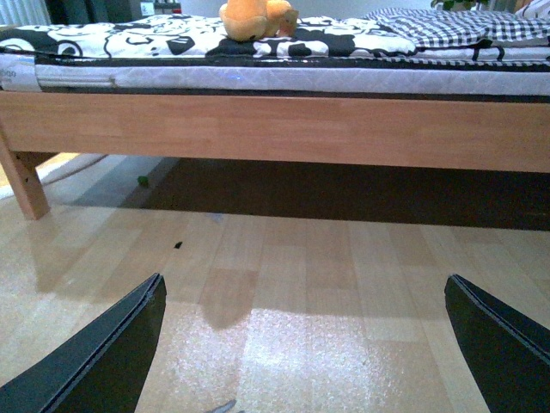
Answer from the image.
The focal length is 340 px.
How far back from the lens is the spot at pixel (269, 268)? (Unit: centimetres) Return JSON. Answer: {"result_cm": 92.1}
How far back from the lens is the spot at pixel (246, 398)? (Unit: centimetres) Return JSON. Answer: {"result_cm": 60.5}
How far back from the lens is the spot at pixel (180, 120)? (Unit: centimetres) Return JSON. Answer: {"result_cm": 89.3}
